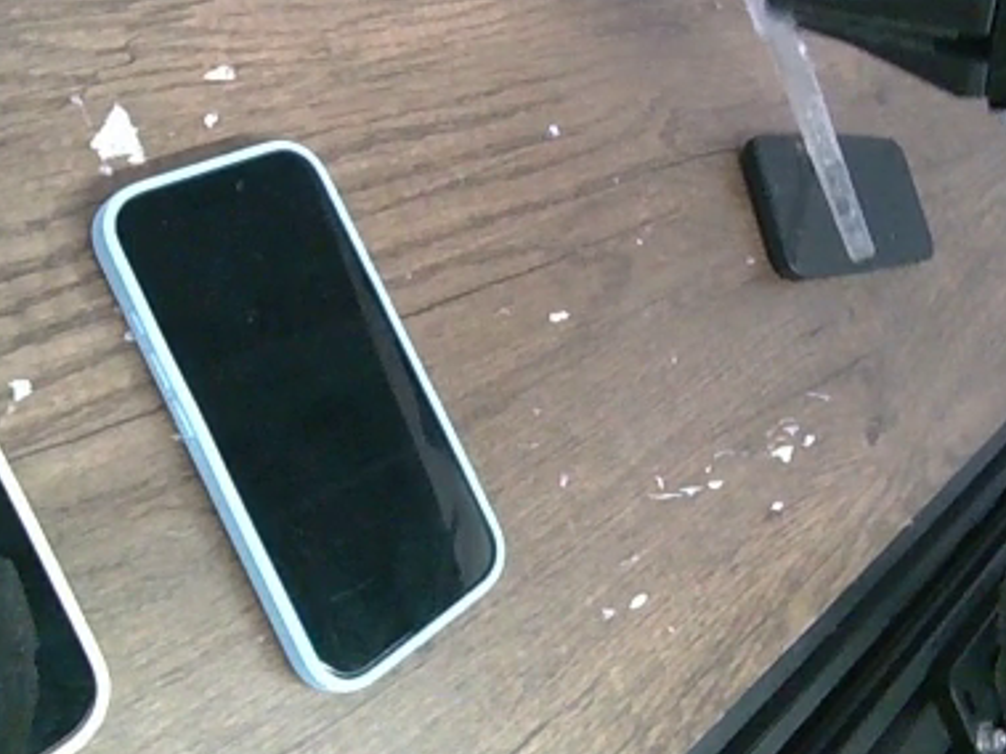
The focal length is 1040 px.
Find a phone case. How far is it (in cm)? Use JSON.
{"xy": [110, 256], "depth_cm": 27.7}
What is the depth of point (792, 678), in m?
0.407
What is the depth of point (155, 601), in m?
0.266
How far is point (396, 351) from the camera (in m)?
0.323
